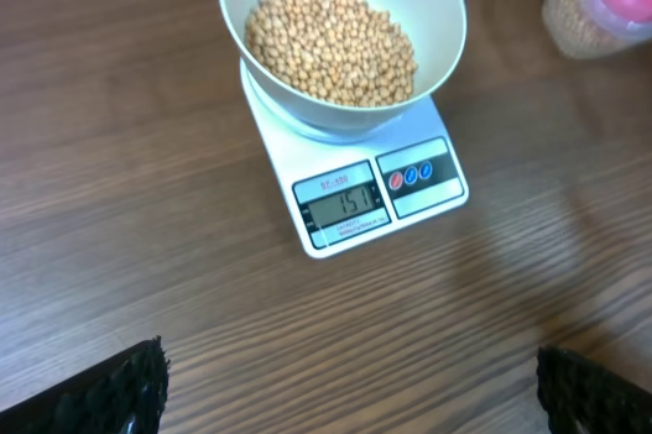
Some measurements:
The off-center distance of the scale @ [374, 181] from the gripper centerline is 1 centimeter to the right.
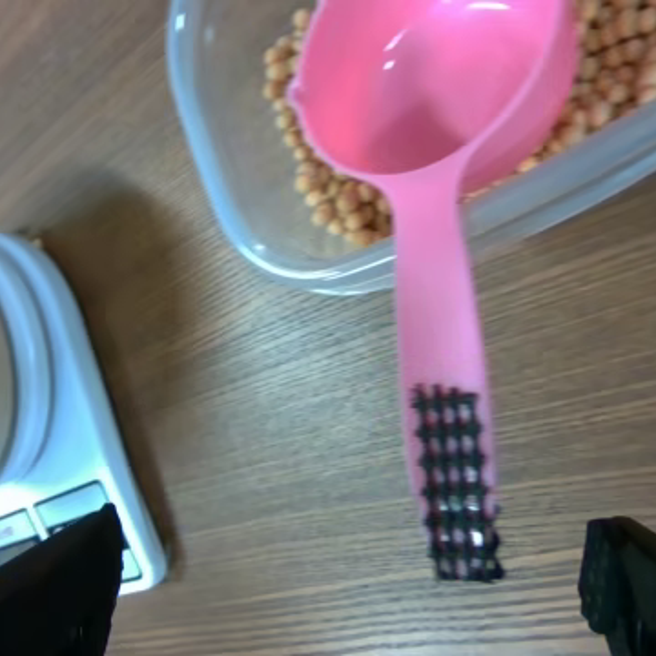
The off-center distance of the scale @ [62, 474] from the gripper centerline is 16 centimeters to the left.
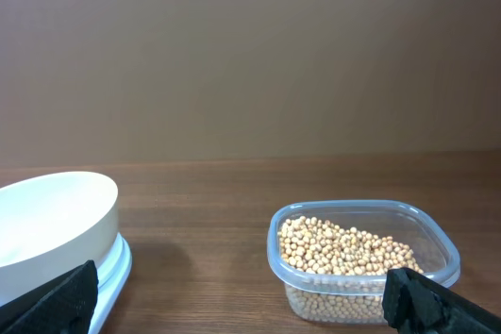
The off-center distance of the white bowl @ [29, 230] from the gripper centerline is 26 centimeters to the left.
